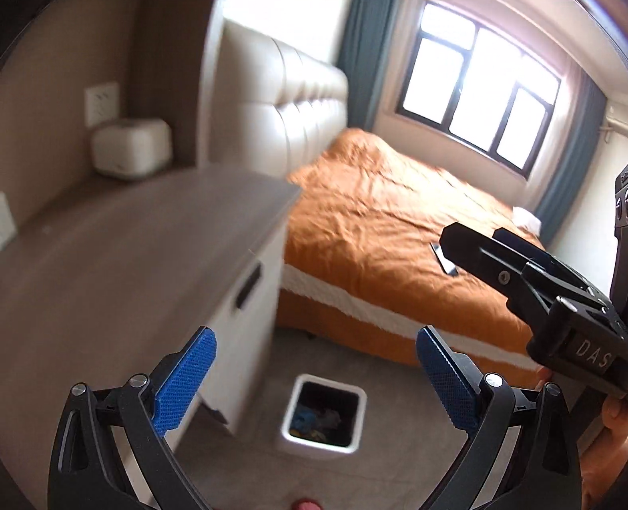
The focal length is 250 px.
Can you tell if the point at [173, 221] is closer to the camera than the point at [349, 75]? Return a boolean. true
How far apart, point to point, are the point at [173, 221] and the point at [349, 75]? The straight-line distance between the point at [173, 221] and the point at [349, 75] is 2.18 m.
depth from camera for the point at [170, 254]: The z-distance from the camera to the point at [170, 254] is 0.23 m.
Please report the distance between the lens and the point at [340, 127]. The point at [340, 127] sits 1.68 m from the camera.
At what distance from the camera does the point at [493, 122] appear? The distance between the camera and the point at [493, 122] comes out to 1.71 m.
